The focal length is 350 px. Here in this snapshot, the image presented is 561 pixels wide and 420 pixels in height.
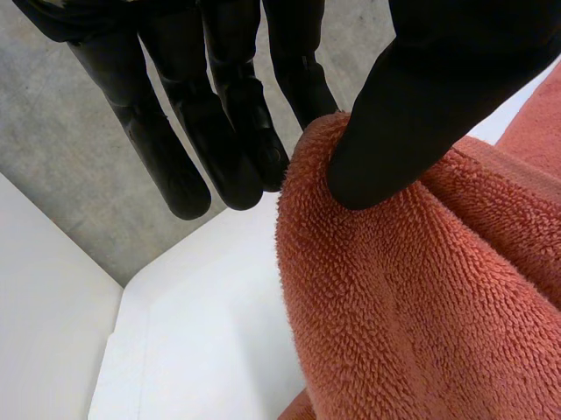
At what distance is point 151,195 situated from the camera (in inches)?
24.87

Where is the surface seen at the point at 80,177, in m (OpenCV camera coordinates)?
(-0.345, -0.062, 0.587)

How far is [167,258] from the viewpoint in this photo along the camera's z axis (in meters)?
0.634

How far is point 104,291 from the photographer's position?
58.0cm

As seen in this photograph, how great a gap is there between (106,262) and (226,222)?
0.243 m

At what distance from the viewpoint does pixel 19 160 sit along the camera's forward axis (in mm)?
553

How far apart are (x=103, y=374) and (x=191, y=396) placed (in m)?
0.175

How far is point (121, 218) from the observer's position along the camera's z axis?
628 mm

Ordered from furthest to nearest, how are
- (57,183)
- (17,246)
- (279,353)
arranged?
(57,183) → (17,246) → (279,353)

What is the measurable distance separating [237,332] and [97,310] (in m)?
0.285

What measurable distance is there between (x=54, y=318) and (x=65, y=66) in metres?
0.380

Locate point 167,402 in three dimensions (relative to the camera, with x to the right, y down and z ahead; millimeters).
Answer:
(-111, 186, 335)

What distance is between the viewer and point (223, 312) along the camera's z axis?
1.329 ft

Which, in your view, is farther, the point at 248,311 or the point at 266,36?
the point at 266,36

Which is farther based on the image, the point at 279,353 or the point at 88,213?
the point at 88,213

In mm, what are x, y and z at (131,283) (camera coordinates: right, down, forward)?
(-281, 131, 640)

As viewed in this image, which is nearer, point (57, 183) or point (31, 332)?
point (31, 332)

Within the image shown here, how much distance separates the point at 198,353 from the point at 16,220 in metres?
0.346

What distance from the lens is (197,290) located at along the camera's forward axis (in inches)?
18.84

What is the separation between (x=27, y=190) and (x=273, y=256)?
44.0 centimetres

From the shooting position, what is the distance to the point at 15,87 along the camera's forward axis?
0.522 metres

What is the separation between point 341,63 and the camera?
661 millimetres

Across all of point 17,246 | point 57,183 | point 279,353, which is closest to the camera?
point 279,353
